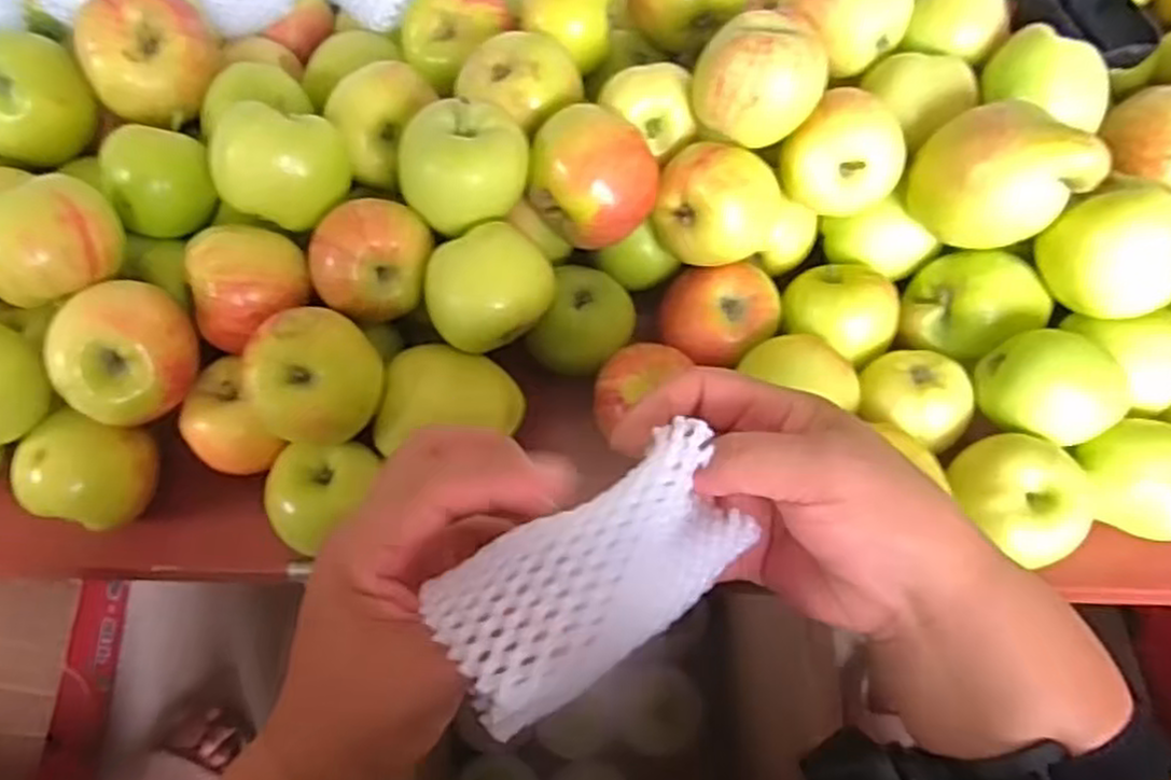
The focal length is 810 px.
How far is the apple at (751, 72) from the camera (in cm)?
39.5
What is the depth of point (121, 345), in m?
0.370
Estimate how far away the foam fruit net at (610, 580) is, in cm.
26.5
